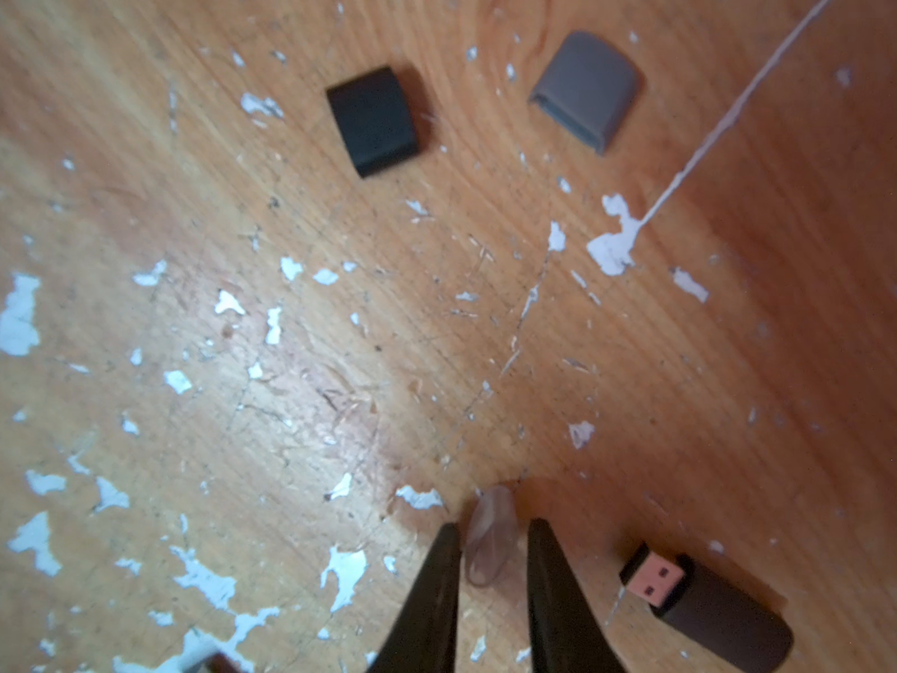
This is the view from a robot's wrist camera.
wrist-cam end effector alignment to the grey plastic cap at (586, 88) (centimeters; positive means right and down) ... (1.8, -9.5)
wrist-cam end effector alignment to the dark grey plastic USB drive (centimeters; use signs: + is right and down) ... (6.0, 2.2)
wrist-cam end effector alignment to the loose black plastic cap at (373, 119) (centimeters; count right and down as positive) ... (-2.6, -8.9)
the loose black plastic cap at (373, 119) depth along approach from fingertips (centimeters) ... 2.4
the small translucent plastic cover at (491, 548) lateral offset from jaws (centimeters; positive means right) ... -0.2
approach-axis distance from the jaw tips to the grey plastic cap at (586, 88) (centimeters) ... 3.0
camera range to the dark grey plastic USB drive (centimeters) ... 10.1
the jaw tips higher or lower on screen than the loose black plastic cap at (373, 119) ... lower
